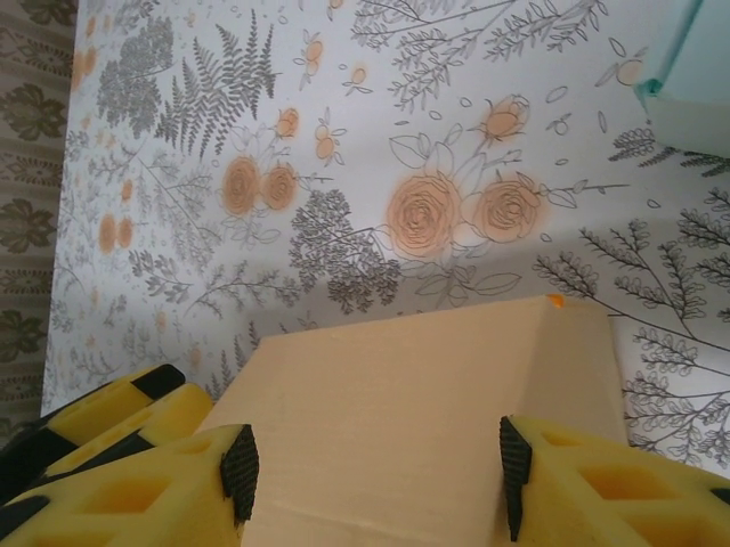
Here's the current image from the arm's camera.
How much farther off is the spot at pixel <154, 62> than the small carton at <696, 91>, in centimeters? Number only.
27.6
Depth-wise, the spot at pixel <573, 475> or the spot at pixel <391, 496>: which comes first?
spot at pixel <573, 475>
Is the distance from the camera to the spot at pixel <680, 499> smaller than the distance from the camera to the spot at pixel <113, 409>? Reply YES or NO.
YES
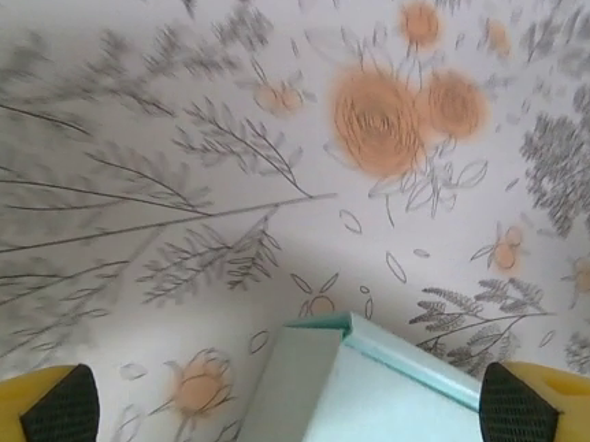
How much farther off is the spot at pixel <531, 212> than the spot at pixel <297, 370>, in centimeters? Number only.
8.6
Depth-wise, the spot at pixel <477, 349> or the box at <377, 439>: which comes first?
box at <377, 439>
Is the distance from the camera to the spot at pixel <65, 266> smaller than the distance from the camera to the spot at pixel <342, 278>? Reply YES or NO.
YES
